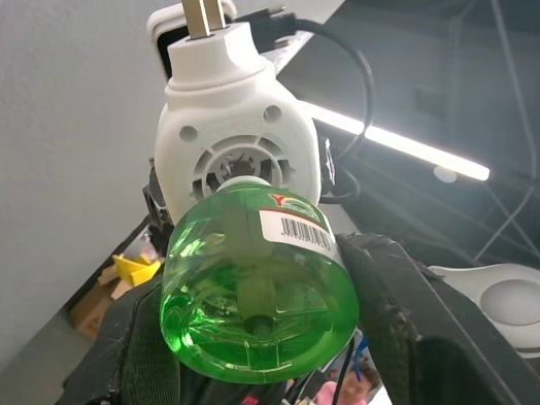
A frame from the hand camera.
For my lab report, what is the width of the green bottle @ <260, 300>? Tell me briefly.
Answer: 1.6 in or so.
Tell me how far into the scene the barcode label @ <280, 228> sits, measured from the camera. Tell me briefly.
Answer: I'd say 3.5 in.
For the log: distance between the green bottle @ <260, 300> and the barcode label @ <280, 228>? Tell me briefly.
Answer: Roughly 0.6 in.
